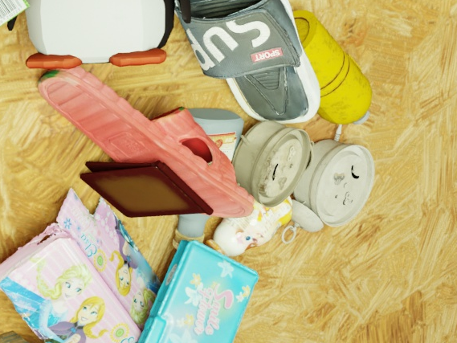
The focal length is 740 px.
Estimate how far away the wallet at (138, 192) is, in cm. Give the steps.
Edge pixels: (80, 176), (212, 213)
Physical size across the view ≈ 13.8 cm
Size in pixels = √((212 − 80)² + (213 − 176)²) = 137 px
Depth = focal length × physical size ÷ size in pixels = 740 × 13.8 ÷ 137 = 74.5 cm
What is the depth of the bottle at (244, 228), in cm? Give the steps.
Edge pixels: (207, 244), (291, 199)
Physical size across the view ≈ 11.1 cm
Size in pixels = √((291 − 207)² + (244 − 199)²) = 95 px
Depth = focal length × physical size ÷ size in pixels = 740 × 11.1 ÷ 95 = 86.5 cm
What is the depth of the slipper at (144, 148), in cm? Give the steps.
Edge pixels: (41, 77), (251, 211)
Physical size across the view ≈ 24.6 cm
Size in pixels = √((251 − 41)² + (211 − 77)²) = 249 px
Depth = focal length × physical size ÷ size in pixels = 740 × 24.6 ÷ 249 = 73.1 cm
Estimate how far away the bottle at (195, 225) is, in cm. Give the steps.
Edge pixels: (216, 108), (202, 240)
Physical size across the view ≈ 14.8 cm
Size in pixels = √((216 − 202)² + (240 − 108)²) = 133 px
Depth = focal length × physical size ÷ size in pixels = 740 × 14.8 ÷ 133 = 82.3 cm
